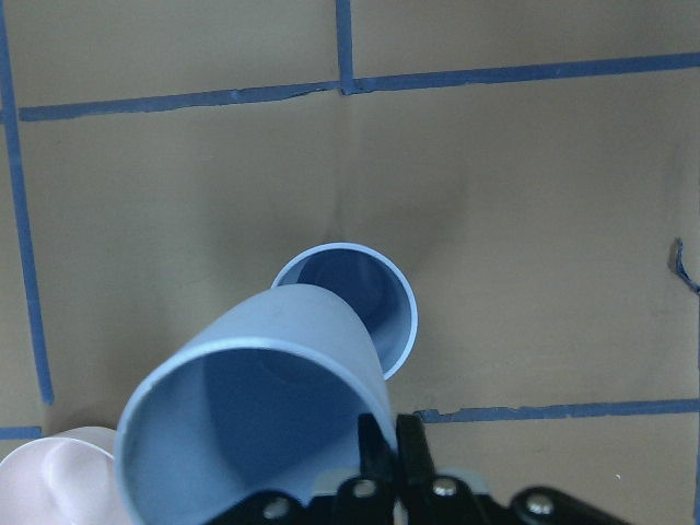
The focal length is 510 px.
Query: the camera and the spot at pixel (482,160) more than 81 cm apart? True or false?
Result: false
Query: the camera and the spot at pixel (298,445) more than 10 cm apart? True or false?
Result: true
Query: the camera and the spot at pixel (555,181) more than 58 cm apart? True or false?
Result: false
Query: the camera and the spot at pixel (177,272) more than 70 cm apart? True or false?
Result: false
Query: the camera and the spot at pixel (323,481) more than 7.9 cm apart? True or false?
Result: true
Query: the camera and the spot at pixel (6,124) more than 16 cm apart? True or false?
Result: true
